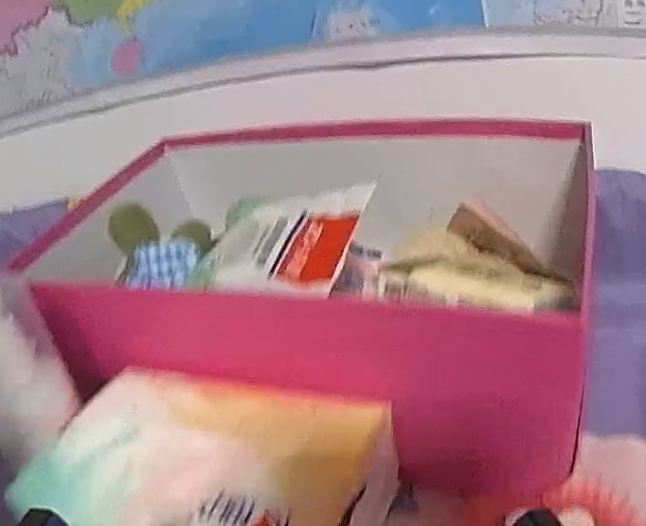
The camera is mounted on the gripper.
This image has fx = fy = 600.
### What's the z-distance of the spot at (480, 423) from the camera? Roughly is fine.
20 cm

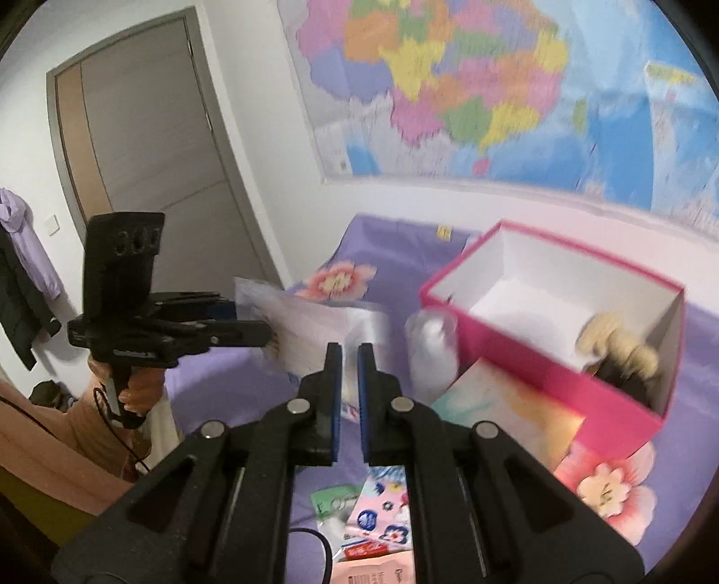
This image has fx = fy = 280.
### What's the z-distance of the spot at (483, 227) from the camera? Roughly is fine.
43 cm

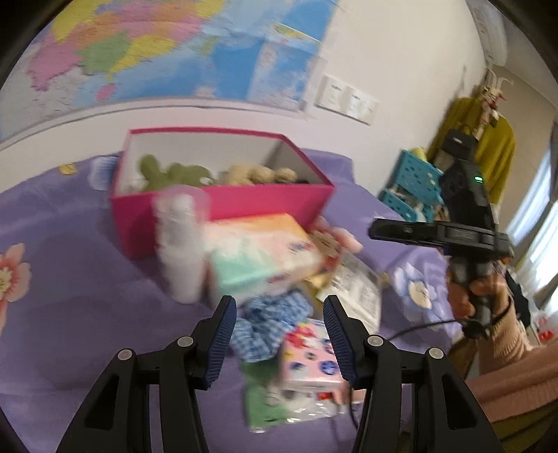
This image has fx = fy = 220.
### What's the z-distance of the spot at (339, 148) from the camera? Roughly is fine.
59 cm

